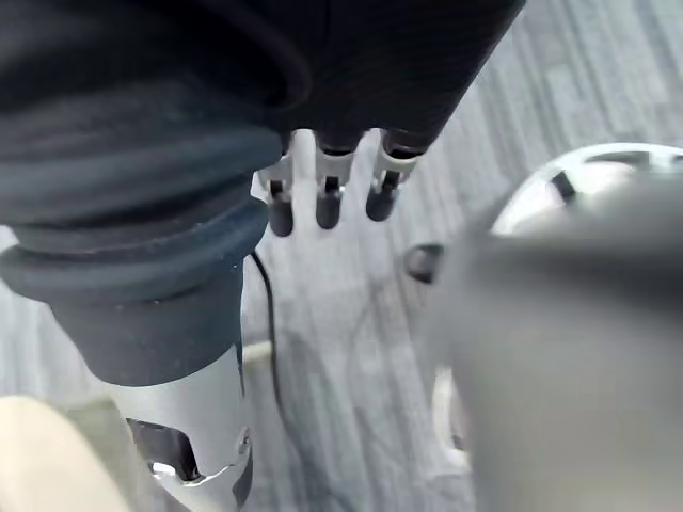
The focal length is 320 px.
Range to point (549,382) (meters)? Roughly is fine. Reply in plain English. Point (549,382) lies at roughly 0.09 m from the camera.
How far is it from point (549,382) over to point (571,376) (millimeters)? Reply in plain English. The straight-line distance between point (549,382) and point (571,376) is 6 mm.
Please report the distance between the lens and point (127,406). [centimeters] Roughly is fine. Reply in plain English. Relative to the camera, point (127,406) sits at a depth of 6 cm.
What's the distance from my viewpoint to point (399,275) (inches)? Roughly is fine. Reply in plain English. Point (399,275) appears at a camera distance of 23 in.
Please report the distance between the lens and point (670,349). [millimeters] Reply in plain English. The depth of point (670,349) is 80 mm.
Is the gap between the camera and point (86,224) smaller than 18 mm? No.
